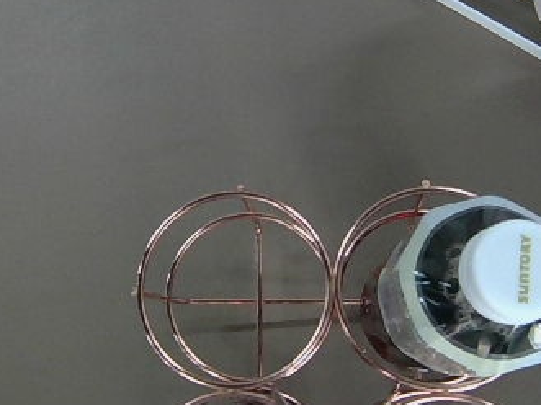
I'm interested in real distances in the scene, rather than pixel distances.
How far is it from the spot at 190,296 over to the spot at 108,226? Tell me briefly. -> Around 7.1 cm, point to point.
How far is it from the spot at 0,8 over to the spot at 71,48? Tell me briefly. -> Around 6.5 cm, point to point.
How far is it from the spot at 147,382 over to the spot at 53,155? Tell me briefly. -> Around 16.1 cm, point to point.
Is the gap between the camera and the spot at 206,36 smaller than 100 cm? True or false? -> true
